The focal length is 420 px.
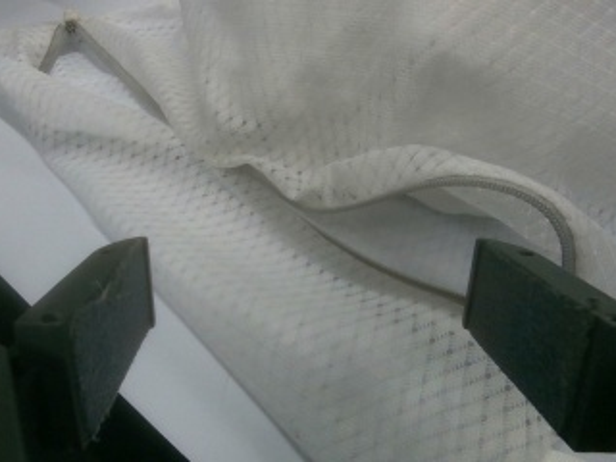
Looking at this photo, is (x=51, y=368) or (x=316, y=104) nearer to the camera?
(x=51, y=368)

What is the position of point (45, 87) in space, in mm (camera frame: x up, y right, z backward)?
(77, -141, -211)

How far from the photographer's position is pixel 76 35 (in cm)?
26.5

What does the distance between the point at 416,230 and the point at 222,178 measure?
90 mm

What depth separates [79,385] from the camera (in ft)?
0.21

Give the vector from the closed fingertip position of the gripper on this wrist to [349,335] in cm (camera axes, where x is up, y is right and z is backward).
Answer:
(-3.2, 1.6, -4.2)

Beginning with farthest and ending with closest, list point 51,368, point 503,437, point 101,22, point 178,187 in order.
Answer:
point 101,22 > point 178,187 > point 503,437 > point 51,368

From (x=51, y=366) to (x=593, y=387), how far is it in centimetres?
8.7

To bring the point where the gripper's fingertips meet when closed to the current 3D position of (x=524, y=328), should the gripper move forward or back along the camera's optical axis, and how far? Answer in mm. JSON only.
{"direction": "back", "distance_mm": 27}

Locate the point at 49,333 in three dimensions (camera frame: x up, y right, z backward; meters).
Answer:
(-0.016, -0.039, -0.060)

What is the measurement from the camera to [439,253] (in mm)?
165

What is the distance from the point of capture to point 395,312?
160 millimetres

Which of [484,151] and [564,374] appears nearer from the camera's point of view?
[564,374]

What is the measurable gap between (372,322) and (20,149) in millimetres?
204

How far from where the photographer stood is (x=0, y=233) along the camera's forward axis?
185 mm

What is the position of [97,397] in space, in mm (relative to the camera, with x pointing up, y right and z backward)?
(-29, -37, -69)

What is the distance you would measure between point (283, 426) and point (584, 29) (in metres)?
0.17

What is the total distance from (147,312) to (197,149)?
0.11 meters

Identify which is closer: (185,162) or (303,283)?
(303,283)

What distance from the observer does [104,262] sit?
3.22 inches

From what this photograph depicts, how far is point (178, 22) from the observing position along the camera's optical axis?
0.28m

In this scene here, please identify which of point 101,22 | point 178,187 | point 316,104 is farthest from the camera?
point 101,22

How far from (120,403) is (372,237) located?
0.12 m

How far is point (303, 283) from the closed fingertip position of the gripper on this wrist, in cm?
5.9

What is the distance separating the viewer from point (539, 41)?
146 millimetres

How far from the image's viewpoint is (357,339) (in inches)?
6.06

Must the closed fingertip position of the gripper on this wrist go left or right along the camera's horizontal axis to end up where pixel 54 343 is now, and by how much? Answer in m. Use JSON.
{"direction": "left", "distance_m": 0.037}
